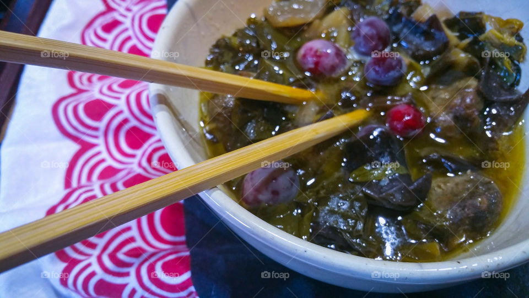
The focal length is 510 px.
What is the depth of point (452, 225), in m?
0.157
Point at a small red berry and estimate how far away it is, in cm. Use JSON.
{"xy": [322, 58], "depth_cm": 18.3}
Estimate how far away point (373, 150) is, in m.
0.165
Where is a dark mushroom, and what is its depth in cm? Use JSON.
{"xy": [384, 170], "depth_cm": 16.2}
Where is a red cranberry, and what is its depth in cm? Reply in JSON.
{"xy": [270, 186], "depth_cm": 15.5}
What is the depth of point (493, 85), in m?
0.182
